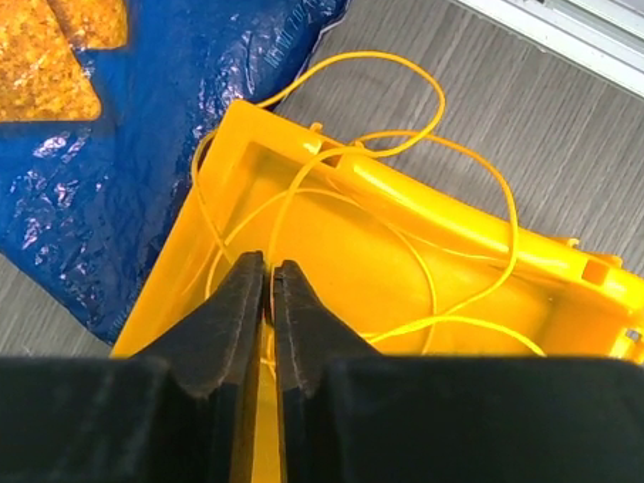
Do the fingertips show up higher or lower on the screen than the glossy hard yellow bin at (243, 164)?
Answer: Lower
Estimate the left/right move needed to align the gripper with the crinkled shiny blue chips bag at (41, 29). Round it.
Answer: Left: 10 cm
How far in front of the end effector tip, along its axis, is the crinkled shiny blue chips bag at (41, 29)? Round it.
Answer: ~12 cm
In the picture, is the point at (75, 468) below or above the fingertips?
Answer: Below
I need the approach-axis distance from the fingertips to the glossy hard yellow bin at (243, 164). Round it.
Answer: ~5 cm
